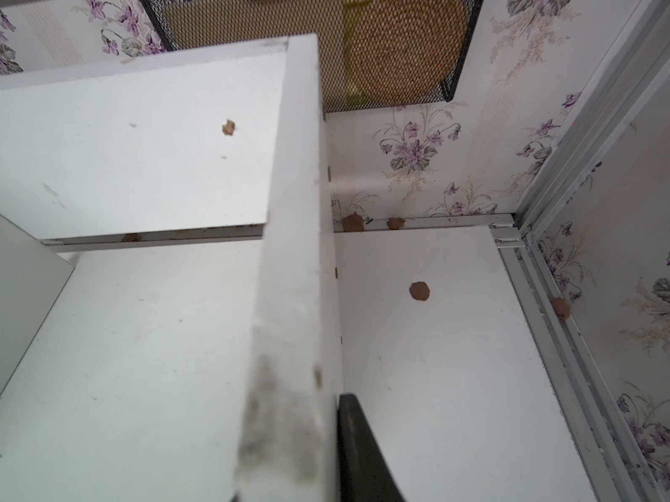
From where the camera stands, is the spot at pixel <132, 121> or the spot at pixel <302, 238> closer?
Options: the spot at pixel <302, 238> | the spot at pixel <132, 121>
the spot at pixel <302, 238>
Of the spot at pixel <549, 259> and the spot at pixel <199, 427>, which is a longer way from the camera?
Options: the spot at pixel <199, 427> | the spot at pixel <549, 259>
the spot at pixel <549, 259>
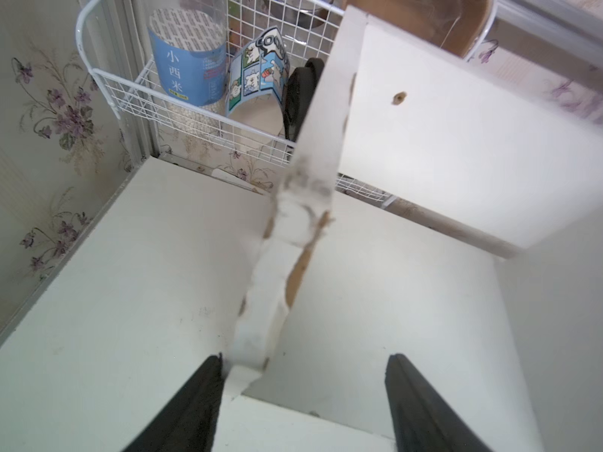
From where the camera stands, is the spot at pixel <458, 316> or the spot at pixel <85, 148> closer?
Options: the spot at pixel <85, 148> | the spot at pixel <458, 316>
the spot at pixel <458, 316>
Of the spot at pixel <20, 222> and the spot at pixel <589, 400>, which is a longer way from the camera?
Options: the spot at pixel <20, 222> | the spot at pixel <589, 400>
the spot at pixel <20, 222>
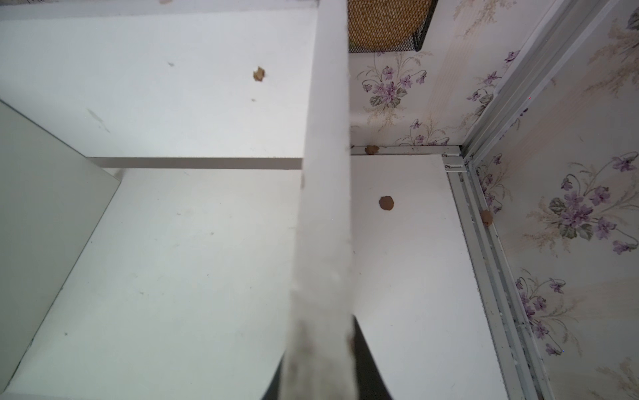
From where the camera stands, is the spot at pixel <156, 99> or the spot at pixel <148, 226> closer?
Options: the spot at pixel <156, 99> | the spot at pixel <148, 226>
the spot at pixel <156, 99>
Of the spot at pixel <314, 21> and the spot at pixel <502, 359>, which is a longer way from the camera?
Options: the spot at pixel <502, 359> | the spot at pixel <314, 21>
the spot at pixel <502, 359>
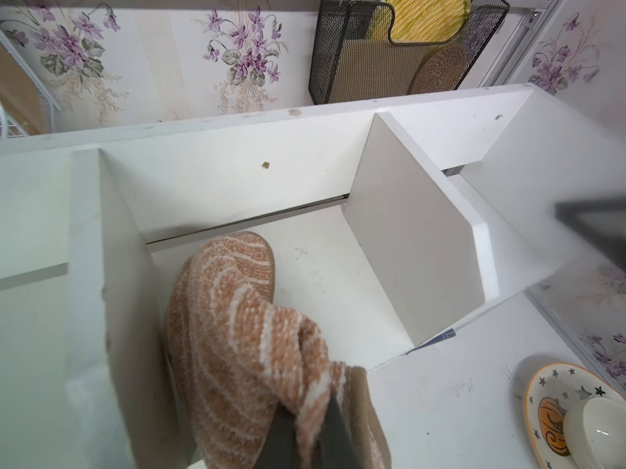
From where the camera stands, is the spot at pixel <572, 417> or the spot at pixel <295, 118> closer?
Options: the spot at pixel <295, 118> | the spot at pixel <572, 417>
the spot at pixel <295, 118>
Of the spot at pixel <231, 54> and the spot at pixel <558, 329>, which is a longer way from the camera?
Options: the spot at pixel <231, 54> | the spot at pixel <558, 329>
the spot at pixel <558, 329>
